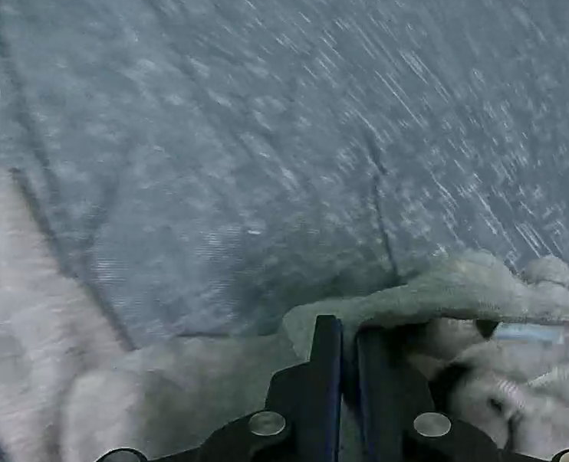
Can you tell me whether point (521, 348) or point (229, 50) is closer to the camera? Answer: point (521, 348)
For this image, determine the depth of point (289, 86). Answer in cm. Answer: 29.1 cm
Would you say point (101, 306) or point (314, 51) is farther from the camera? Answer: point (314, 51)
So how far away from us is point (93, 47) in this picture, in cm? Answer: 27.6 cm
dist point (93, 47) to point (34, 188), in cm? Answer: 10.2 cm
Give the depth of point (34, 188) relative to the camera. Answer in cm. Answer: 24.1 cm
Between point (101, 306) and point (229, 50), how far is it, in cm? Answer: 17.8 cm
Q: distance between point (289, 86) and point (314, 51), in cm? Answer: 3.6 cm
